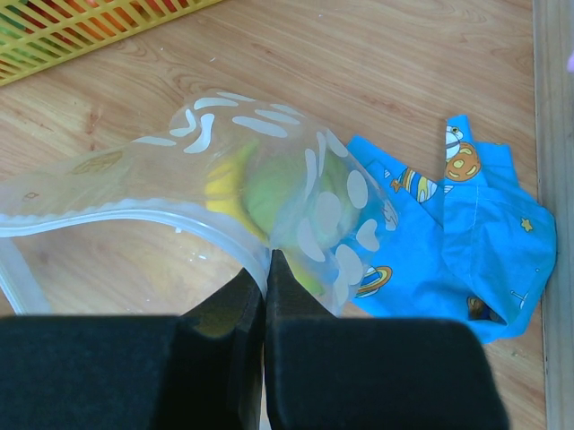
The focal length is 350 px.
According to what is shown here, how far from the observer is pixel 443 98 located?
1.138 ft

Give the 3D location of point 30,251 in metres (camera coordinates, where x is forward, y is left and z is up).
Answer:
(0.411, 0.302, -0.046)

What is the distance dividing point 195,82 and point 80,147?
6.23 inches

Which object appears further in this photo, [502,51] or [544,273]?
[502,51]

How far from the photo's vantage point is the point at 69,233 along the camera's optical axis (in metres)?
0.403

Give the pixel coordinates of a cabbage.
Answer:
(287, 193)

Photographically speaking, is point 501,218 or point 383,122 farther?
point 383,122

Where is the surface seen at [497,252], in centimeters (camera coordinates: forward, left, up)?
(27.9, -17.2, -3.2)

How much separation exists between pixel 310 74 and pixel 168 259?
0.253m

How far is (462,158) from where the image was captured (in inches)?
12.06

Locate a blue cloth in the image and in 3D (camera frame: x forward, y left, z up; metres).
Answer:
(466,224), at (0.292, -0.154, -0.010)

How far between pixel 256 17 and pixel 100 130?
0.728ft

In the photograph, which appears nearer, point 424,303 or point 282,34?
point 424,303

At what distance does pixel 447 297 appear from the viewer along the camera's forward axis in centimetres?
29.8

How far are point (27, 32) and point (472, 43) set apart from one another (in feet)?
1.464

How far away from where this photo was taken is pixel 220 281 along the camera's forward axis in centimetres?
37.2

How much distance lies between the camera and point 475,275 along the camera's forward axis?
0.270 metres

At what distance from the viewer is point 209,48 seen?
391 mm

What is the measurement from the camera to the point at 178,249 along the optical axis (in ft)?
1.253

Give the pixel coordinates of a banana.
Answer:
(229, 184)
